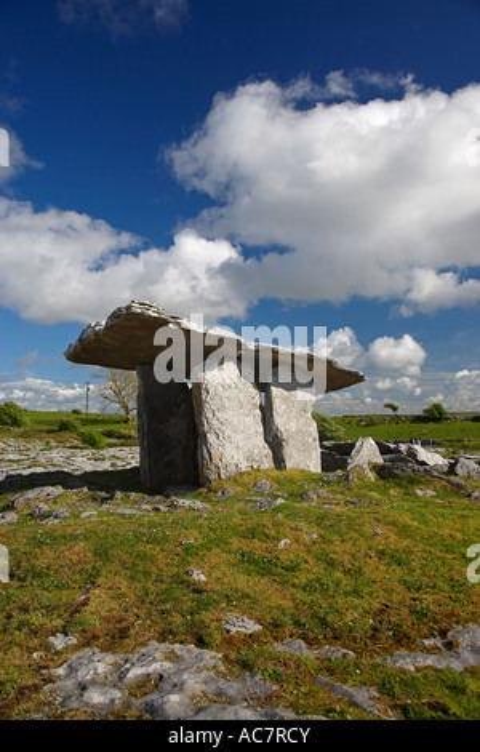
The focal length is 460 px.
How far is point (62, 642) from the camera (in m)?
5.047
